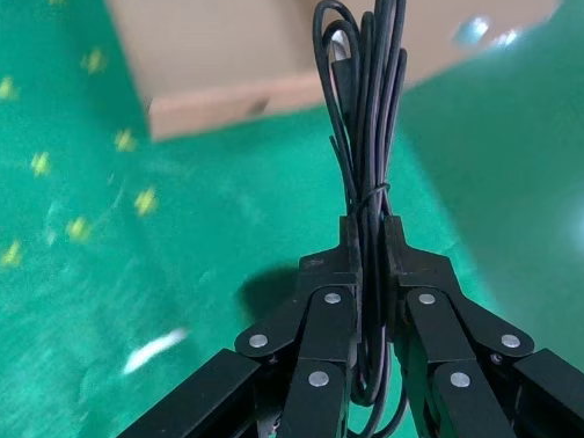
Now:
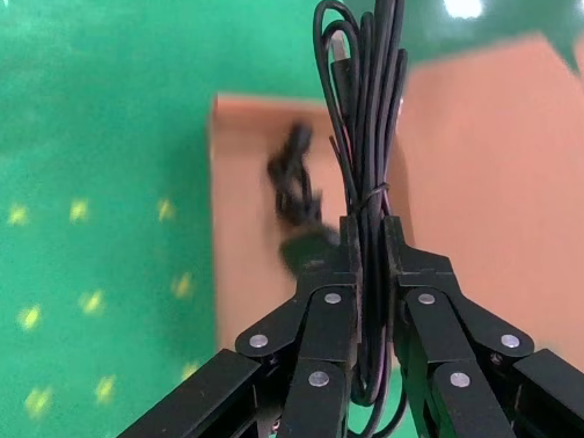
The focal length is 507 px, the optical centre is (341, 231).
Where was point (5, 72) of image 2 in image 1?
out of view
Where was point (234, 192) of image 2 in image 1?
out of view
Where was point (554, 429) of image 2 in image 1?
on the gripper
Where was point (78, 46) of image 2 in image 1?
out of view
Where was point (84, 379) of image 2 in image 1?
[16, 156]
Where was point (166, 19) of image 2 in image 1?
out of view
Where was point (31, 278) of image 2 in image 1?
out of view
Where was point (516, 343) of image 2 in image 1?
on the gripper
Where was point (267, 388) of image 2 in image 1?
on the gripper
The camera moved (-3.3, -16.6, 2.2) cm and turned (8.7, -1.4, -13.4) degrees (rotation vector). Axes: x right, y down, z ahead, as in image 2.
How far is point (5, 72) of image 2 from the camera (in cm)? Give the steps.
Same point in image 1: out of view, so can't triangulate
Estimated depth ≈ 42.6 cm
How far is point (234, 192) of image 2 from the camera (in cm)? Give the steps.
Same point in image 1: out of view, so can't triangulate
Estimated depth ≈ 46.8 cm
